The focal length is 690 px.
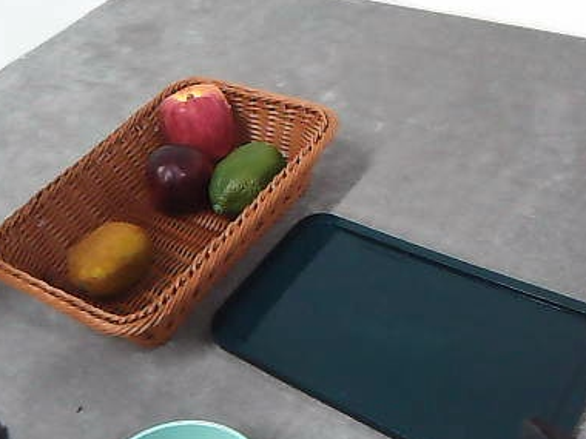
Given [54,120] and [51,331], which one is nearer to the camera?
[51,331]

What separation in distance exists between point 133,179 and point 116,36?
1.149 ft

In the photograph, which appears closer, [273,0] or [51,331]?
[51,331]

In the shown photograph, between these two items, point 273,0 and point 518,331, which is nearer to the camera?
point 518,331

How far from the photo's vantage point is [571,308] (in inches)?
20.09

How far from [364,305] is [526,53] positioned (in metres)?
0.391

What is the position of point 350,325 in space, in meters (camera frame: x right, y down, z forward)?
(0.044, 0.081, 0.527)

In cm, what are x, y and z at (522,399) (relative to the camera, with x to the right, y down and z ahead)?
(15.2, 12.1, 46.3)

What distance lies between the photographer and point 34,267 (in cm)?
59.0

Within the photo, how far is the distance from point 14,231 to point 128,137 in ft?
0.459

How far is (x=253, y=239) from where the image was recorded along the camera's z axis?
0.599 metres

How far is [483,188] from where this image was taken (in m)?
0.627

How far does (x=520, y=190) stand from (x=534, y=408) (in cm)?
22.4

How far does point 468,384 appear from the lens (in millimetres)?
477

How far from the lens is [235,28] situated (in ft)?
2.973

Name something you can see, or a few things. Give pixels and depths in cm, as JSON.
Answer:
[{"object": "yellowish fruit", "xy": [110, 256], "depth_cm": 54.8}, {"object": "red fruit", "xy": [198, 116], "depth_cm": 64.3}]

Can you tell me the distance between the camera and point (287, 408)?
48.4 centimetres

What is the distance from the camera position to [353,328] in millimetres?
524
